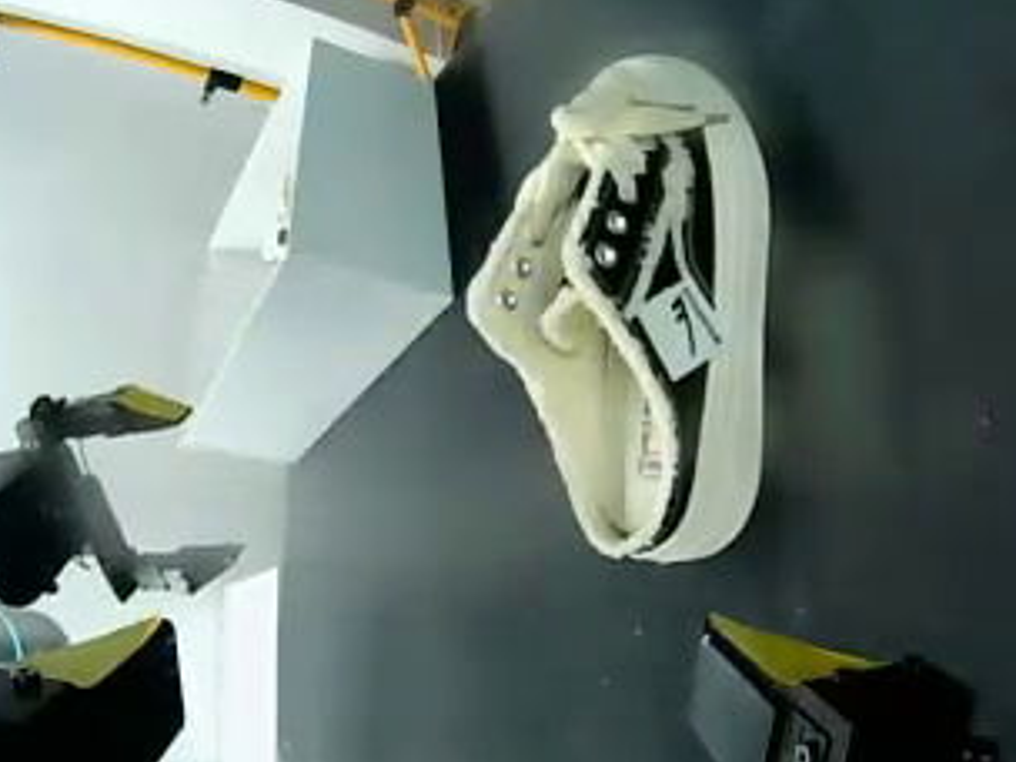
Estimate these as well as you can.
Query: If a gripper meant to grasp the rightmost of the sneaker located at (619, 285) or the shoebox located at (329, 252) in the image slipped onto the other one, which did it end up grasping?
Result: the shoebox
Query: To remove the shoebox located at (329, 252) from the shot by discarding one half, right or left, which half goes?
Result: left
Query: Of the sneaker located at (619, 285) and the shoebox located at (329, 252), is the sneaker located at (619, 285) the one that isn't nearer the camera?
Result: no
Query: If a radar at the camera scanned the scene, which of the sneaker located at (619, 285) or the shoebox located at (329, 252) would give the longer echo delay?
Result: the shoebox
